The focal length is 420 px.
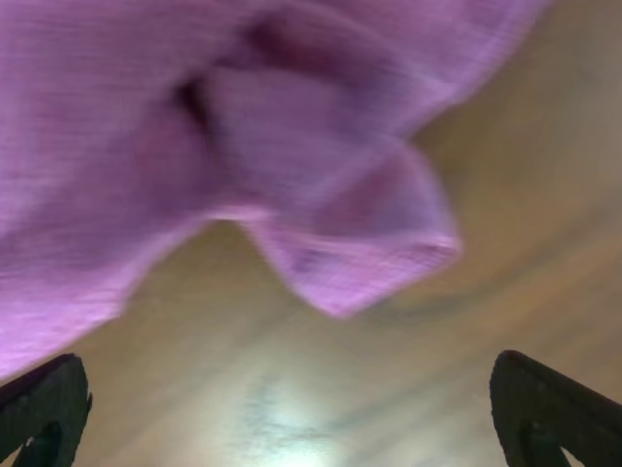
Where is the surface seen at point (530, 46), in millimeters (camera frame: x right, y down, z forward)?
(88, -76, 174)

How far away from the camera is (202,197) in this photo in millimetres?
146

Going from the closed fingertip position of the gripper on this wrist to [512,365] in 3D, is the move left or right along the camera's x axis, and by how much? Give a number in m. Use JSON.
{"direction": "right", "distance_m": 0.049}

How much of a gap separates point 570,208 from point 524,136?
36 millimetres

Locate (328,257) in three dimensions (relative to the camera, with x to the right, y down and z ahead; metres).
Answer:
(0.007, 0.009, 0.166)

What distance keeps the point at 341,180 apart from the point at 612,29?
13.6cm

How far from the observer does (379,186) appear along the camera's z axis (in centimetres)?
14.9

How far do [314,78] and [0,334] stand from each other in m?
0.145

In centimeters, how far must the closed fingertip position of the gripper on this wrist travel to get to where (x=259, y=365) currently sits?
9.3

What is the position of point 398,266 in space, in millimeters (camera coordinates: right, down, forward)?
(33, 13, 164)

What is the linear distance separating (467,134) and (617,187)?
6.5 centimetres

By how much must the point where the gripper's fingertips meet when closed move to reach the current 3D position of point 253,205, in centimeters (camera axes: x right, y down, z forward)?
(-1.3, -4.4, 5.0)

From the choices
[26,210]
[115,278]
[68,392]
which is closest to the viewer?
[68,392]

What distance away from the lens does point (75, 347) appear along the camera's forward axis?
0.595ft

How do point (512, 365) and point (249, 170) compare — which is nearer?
point (512, 365)

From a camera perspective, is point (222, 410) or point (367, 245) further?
point (222, 410)

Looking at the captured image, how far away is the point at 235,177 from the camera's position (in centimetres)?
14.0

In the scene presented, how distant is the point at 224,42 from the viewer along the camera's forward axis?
0.453ft

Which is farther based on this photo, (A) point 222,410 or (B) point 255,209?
(A) point 222,410

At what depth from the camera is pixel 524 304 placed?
183 millimetres

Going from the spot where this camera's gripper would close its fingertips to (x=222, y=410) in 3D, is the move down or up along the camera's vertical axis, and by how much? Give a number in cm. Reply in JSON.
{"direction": "down", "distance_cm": 4.5}

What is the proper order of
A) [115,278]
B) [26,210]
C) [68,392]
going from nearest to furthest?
[68,392]
[26,210]
[115,278]

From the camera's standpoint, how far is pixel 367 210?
5.81 inches

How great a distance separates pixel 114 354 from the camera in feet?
0.597

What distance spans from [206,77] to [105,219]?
60 mm

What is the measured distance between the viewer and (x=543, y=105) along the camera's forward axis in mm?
176

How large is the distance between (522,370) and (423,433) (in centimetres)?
11.8
